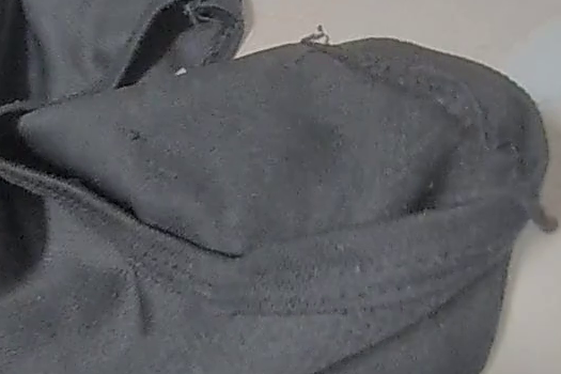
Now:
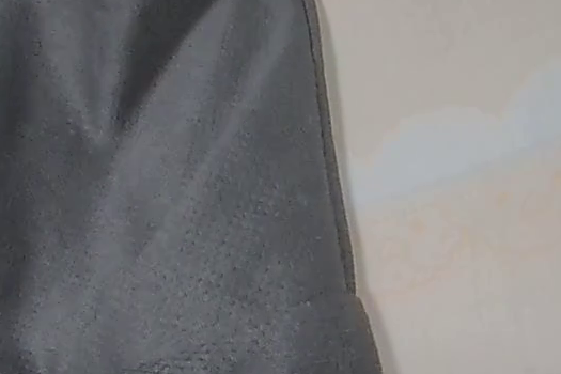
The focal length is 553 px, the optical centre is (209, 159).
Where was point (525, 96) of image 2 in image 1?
out of view
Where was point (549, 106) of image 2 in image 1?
out of view
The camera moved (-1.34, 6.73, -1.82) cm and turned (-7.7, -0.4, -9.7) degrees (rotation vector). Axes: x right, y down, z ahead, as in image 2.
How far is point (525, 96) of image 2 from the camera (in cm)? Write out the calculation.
In image 1: out of view, so can't triangulate
Depth by eye ≈ 10.1 cm
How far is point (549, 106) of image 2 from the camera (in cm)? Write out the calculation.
In image 1: out of view, so can't triangulate
Depth by eye ≈ 9.8 cm
